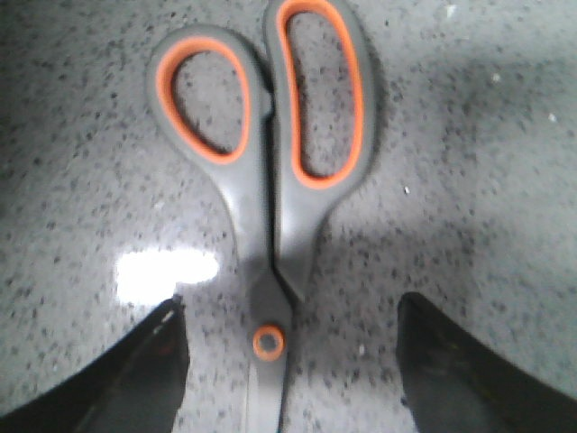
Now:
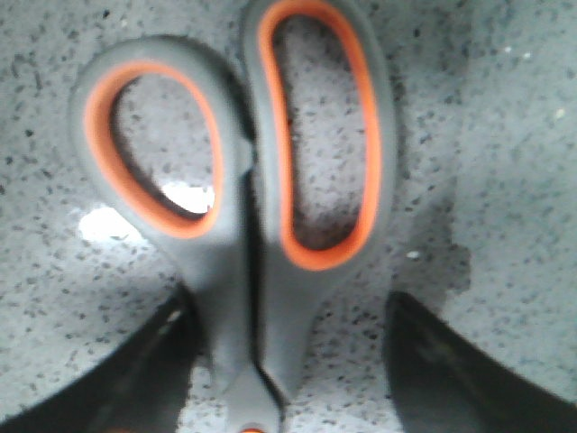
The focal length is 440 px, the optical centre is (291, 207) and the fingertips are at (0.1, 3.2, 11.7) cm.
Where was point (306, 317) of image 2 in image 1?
[311, 228]
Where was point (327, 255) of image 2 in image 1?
[326, 180]
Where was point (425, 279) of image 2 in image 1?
[404, 207]
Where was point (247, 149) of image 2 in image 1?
[268, 98]
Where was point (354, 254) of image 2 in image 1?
[346, 177]
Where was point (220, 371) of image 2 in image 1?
[245, 272]
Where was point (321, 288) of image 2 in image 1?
[322, 204]
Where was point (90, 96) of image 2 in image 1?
[161, 60]
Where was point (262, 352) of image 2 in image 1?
[278, 257]
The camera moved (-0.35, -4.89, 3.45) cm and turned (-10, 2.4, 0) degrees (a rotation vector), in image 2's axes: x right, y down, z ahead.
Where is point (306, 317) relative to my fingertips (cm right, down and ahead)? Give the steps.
Same point in image 1: (311, 228)
Lens distortion: small
With the camera's turn undone = (311, 228) rotated by (10, -2.4, 0) degrees = (293, 151)
Parallax in y = 151 - 317 = -166 px
Pixels from centre = 151 - 207 = -56 px
Depth = (focal length * move down - pixels from centre * move ahead) / parallax = (440 * (-4.89) - (-56) * 3.45) / (-166) = (-2151.6 - (-193.2)) / (-166) = -1958.4 / (-166) = 11.8 cm
Right of the camera = (x - centre x) * depth / focal length = (306 - 291) * 11.8 / 440 = 0.4 cm
Down from the camera = (y - centre y) * depth / focal length = (317 - 207) * 11.8 / 440 = 3.0 cm
From the fingertips = (right, down, depth) - fingertips = (0.4, 3.0, 11.8) - (0.1, 3.2, 11.7) = (0.3, -0.2, 0.1) cm
Between the fingers? yes
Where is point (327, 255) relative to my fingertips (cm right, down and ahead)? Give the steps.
Same point in image 1: (326, 180)
Lens distortion: small
With the camera's turn undone = (326, 180) rotated by (10, -2.4, 0) degrees = (308, 101)
Parallax in y = 101 - 255 = -154 px
Pixels from centre = 101 - 207 = -106 px
Depth = (focal length * move down - pixels from centre * move ahead) / parallax = (440 * (-4.89) - (-106) * 3.45) / (-154) = (-2151.6 - (-365.7)) / (-154) = -1785.9 / (-154) = 11.6 cm
Right of the camera = (x - centre x) * depth / focal length = (327 - 291) * 11.6 / 440 = 0.9 cm
Down from the camera = (y - centre y) * depth / focal length = (255 - 207) * 11.6 / 440 = 1.3 cm
From the fingertips = (right, down, depth) - fingertips = (0.9, 1.3, 11.6) - (0.1, 3.2, 11.7) = (0.8, -1.9, -0.1) cm
Between the fingers? no
